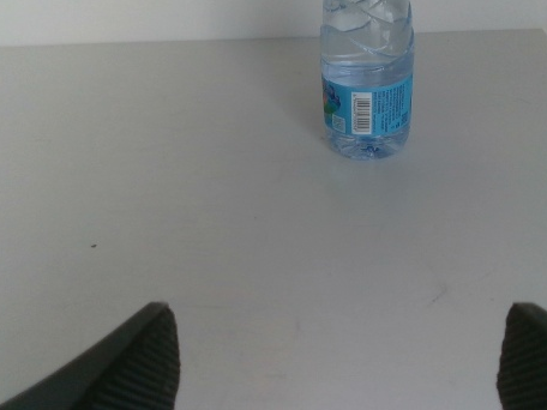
the bottle at (366, 67) left-right relation to gripper = Right.
gripper line to the bottle at (366, 67), vertical (wrist cam) = Up 0.027m.
jaw tips to the bottle at (366, 67) forward along the gripper's axis = 0.275m.
